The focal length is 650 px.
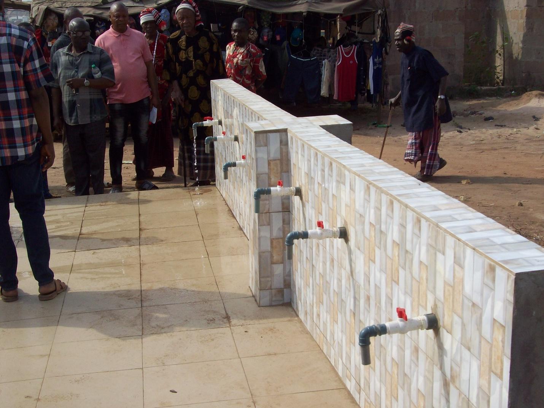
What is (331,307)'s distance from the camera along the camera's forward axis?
110 inches

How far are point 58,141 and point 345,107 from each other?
573cm

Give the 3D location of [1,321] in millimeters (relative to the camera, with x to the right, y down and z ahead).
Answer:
(-1444, 628, 3496)

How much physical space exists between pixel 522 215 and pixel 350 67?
588 centimetres

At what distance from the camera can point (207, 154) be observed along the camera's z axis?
256 inches

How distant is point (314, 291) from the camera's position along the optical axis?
3.07 metres

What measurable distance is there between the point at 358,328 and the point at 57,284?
2.10 metres

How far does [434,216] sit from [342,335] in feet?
3.38

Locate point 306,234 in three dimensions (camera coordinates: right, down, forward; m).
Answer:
(0.14, 0.12, 2.61)

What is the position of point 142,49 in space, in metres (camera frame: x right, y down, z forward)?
(-1.28, -1.54, 6.51)

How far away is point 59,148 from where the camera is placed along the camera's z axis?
10.9 metres

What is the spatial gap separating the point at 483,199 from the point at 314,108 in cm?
666

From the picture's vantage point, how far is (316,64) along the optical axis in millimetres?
11797

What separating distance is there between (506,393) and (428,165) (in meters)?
6.64

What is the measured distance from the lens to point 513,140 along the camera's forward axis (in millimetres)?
10555

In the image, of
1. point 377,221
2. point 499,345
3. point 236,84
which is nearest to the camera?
point 499,345

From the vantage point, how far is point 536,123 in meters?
11.5

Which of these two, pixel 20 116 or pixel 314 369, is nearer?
pixel 314 369

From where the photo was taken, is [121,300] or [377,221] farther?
[121,300]

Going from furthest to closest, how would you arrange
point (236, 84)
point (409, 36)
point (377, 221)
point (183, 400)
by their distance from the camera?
point (409, 36)
point (236, 84)
point (183, 400)
point (377, 221)

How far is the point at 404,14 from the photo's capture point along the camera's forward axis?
548 inches

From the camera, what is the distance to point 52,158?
377 cm

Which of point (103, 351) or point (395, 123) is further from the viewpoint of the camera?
point (395, 123)
